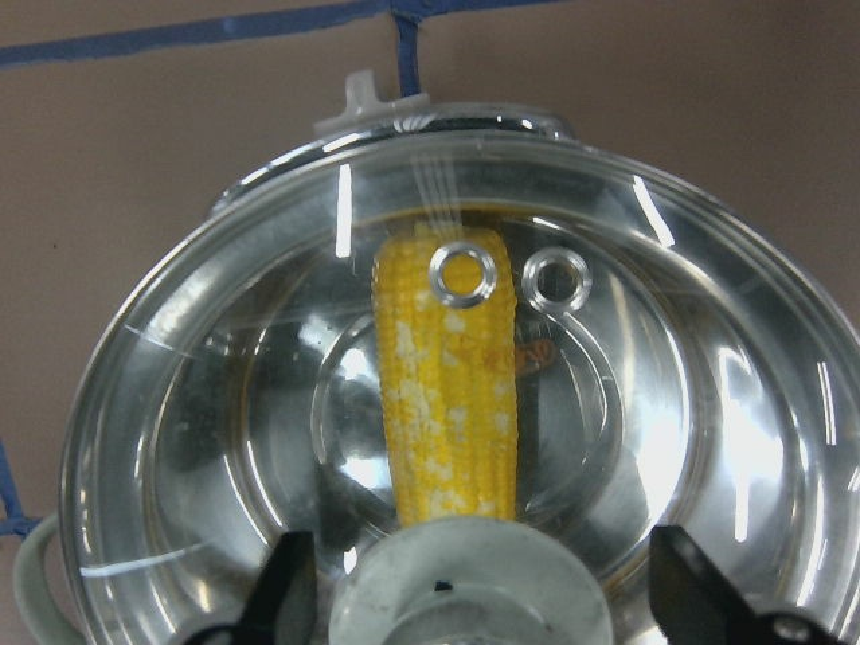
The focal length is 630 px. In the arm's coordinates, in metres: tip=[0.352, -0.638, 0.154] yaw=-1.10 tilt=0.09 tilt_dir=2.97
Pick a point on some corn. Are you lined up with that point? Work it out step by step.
Corn: pixel (446, 359)
Going straight down, the gripper lands at: (478, 547)
Error right in the image ≈ -0.010 m
Error up in the image ≈ 0.036 m
Image right, in the arm's axes = (cos(yaw), sin(yaw)) = (cos(-1.10), sin(-1.10)) = (0.454, -0.891)
Image up, in the arm's axes = (-sin(yaw), cos(yaw)) = (0.891, 0.454)
Move = error right * image right + error up * image up = -0.010 * (0.454, -0.891) + 0.036 * (0.891, 0.454) = (0.028, 0.025) m
Goal = tip + move = (0.352, -0.638) + (0.028, 0.025) = (0.380, -0.613) m
Length of the move = sqrt(0.028^2 + 0.025^2) = 0.038 m
Lined up (within 0.02 m)? 0.038 >= 0.02, so no
